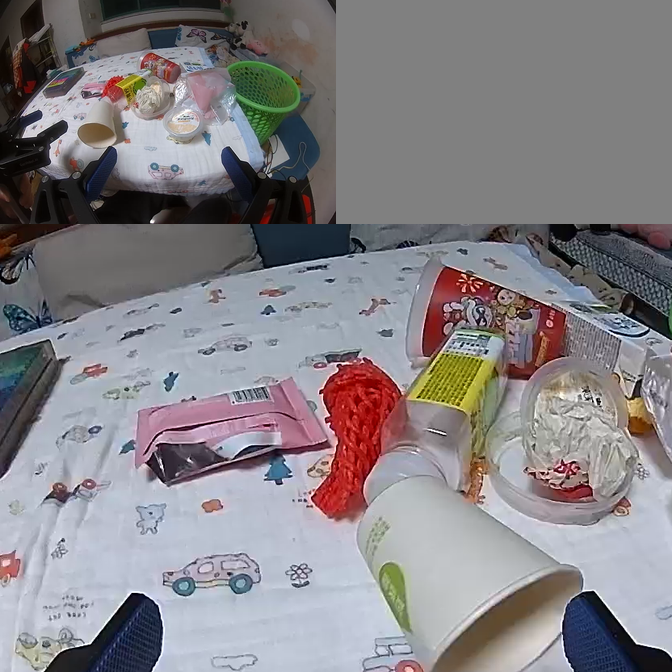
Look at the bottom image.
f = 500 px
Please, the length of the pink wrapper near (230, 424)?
About 12.5 cm.

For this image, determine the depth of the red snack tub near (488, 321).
About 34.7 cm.

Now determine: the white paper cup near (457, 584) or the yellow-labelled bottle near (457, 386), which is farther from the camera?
The yellow-labelled bottle.

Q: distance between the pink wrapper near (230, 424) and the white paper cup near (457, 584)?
About 20.1 cm.

